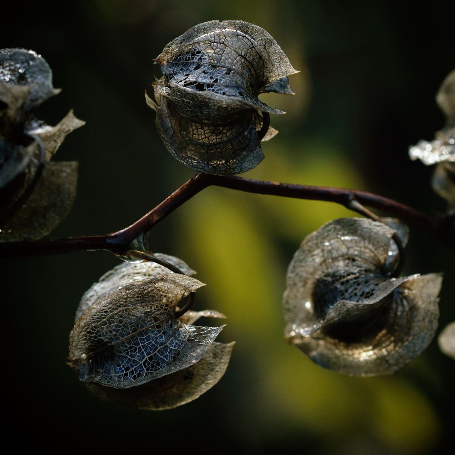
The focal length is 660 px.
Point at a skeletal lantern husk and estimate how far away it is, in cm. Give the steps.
Location: (145, 338)
Edges: (87, 291), (208, 388)
Apparent span = √((208 - 87)² + (388 - 291)²) = 155 px
Real span ≈ 2.6 cm
Distance = focal length · real span / apparent span = 660 · 2.6 / 155 = 11.1 cm
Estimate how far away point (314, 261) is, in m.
0.128
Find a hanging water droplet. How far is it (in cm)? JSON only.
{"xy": [138, 246], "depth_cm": 10.9}
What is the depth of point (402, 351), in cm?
12.7
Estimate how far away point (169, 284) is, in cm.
11.0
